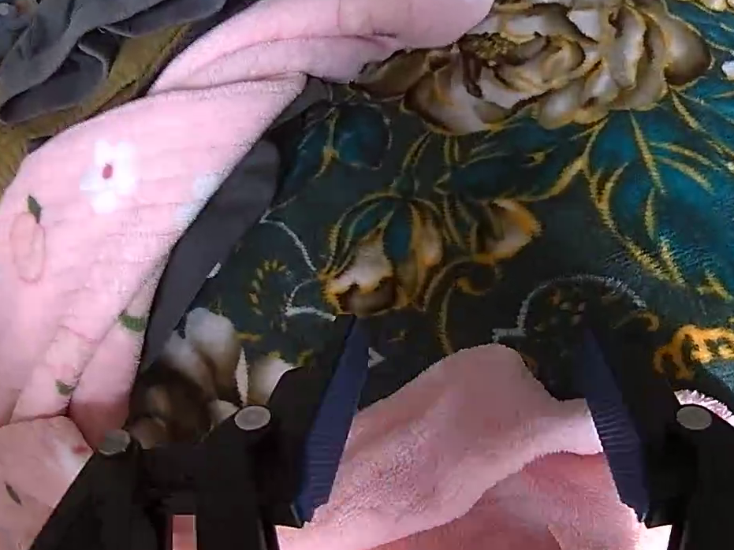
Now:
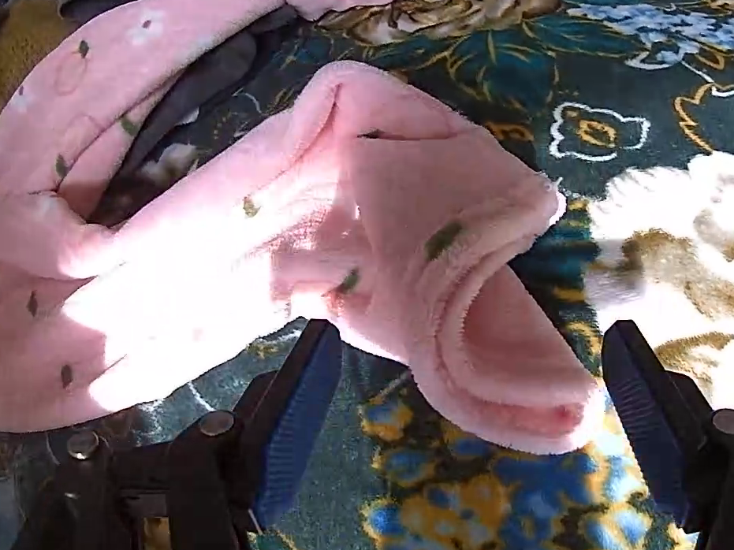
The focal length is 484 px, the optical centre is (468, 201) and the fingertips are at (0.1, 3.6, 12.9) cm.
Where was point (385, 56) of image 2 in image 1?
[484, 161]
